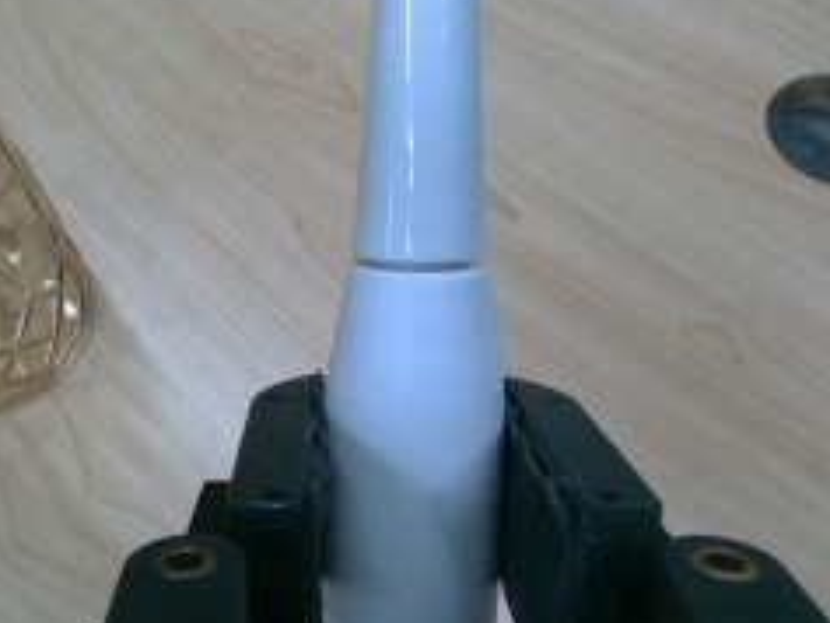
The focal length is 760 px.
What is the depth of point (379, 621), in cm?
9.5
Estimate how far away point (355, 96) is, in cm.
27.4
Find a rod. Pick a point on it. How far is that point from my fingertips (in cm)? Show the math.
Where the fingertips would meet: at (401, 450), depth ≈ 11.2 cm
Rod: at (425, 145), depth ≈ 8.4 cm
Ahead = object depth − fingertip depth = 8.4 − 11.2 = -2.8 cm
Right of the fingertips ≈ 0.0 cm
Down from the fingertips ≈ -3.6 cm
Total distance = √(ahead² + right² + down²) = √((-2.8)² + 0.0² + (-3.6)²) = 4.6 cm
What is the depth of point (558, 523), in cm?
7.8
